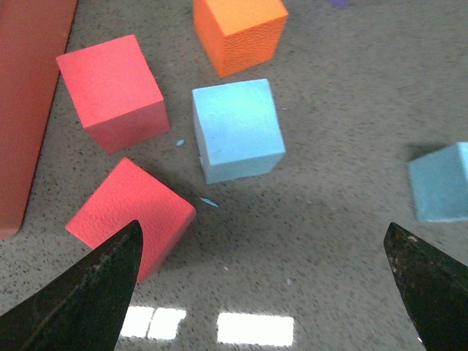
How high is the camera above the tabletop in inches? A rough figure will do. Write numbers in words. Ten inches
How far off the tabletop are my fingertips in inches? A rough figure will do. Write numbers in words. Six inches
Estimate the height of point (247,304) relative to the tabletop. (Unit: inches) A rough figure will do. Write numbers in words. Zero inches
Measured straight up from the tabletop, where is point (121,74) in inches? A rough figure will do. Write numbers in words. Two inches
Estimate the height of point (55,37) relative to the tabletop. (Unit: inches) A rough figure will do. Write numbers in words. One inch
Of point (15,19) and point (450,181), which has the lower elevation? Point (450,181)
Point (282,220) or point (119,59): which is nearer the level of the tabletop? Point (282,220)
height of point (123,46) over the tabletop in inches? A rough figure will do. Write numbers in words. Two inches
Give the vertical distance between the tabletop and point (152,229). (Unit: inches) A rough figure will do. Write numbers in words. Two inches
